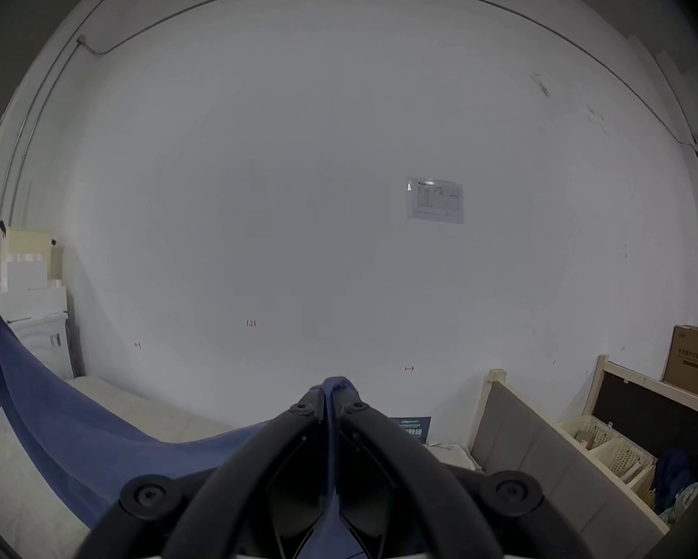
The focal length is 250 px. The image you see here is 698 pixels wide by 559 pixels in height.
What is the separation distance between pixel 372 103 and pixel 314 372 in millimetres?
1091

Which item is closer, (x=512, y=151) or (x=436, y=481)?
(x=436, y=481)

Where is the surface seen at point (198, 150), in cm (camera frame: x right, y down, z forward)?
(-65.1, -57.1, 87.9)

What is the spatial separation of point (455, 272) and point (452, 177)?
0.364 meters

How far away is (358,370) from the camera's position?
2.942ft

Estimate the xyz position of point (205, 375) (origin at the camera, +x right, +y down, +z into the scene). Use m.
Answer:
(-0.606, 0.412, 0.904)

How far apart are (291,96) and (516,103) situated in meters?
1.063

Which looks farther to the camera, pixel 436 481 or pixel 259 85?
pixel 259 85

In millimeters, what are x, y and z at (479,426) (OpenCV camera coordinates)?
(514, 562, 786)

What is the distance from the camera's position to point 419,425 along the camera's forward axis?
2.943 ft

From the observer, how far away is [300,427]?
74 mm

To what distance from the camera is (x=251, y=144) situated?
87.6cm

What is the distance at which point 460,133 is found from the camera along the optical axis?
2.838ft

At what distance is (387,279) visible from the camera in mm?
887

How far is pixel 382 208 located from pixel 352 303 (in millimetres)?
357

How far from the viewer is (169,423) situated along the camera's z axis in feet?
2.492

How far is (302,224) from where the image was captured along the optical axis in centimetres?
88.4

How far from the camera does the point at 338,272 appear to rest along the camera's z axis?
88.8 centimetres

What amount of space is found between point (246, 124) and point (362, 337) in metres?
0.988

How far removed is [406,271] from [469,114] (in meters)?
0.751
